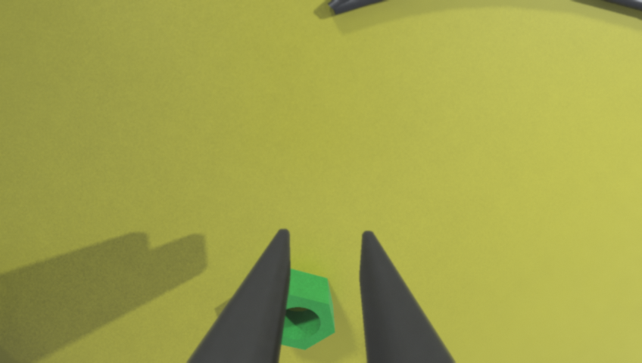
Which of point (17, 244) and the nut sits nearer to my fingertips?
the nut
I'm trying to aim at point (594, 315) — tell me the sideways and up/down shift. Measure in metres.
0.114m to the right, then 0.064m down
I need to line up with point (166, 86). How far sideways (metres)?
0.046m to the left
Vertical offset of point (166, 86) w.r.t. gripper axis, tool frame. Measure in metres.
0.035m up
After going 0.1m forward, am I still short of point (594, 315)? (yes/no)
no
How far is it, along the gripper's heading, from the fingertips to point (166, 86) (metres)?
0.032m
